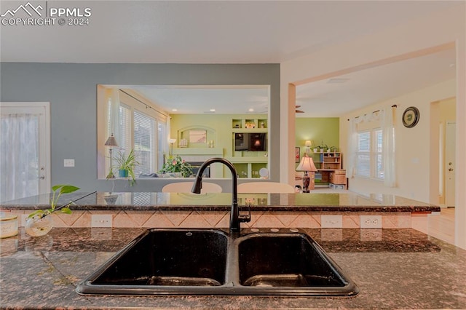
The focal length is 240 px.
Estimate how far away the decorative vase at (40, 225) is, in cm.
101.5
